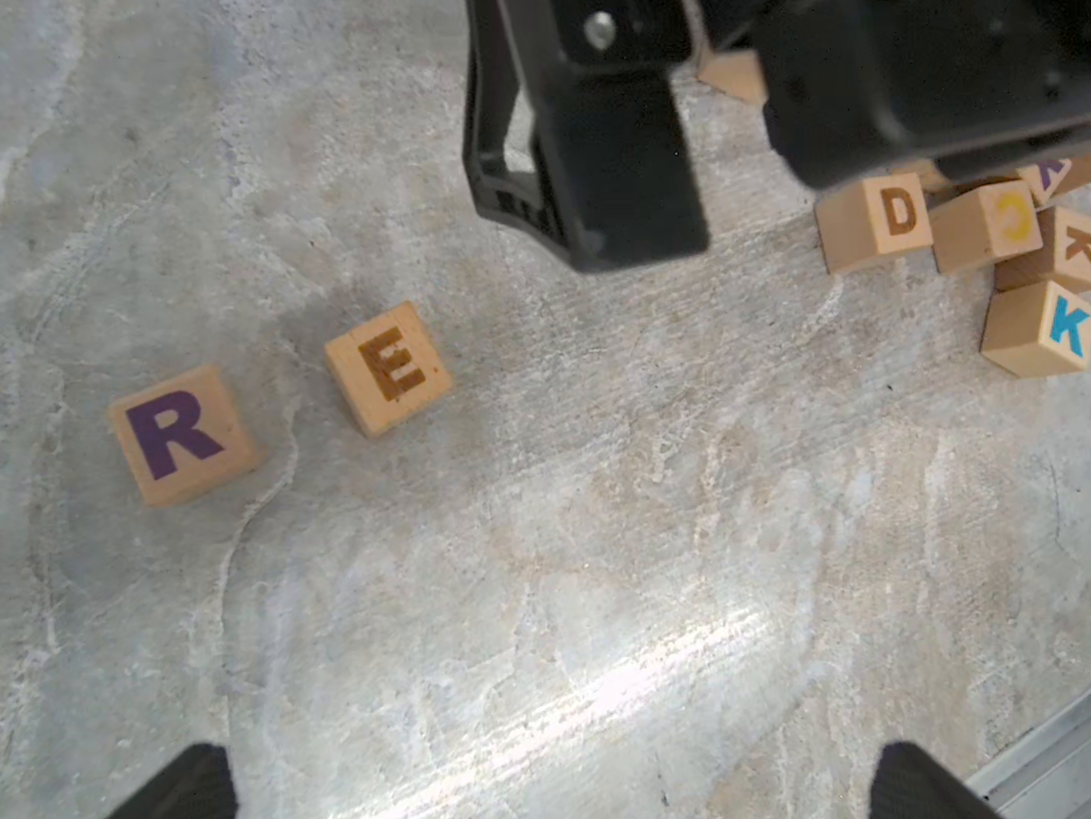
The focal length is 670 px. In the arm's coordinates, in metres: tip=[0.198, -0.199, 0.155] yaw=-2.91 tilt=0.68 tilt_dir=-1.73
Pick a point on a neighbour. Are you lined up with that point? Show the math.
Neighbour: at (983, 228)
Going straight down, the gripper lands at: (433, 605)
Gap right in the picture ≈ 0.229 m
Gap up in the picture ≈ 0.140 m
Picture right, in the arm's axes = (cos(yaw), sin(yaw)) = (cos(-2.91), sin(-2.91)) = (-0.973, -0.230)
Picture up, in the arm's axes = (-sin(yaw), cos(yaw)) = (0.230, -0.973)
Move = gap right · picture right + gap up · picture up = 0.229 · (-0.973, -0.230) + 0.140 · (0.230, -0.973) = (-0.191, -0.189) m
Target = tip + move = (0.198, -0.199) + (-0.191, -0.189) = (0.007, -0.388) m
Distance to move = √((-0.191)² + (-0.189)²) = 0.269 m
Lined up (within 0.02 m)? 0.269 ≥ 0.02, so no
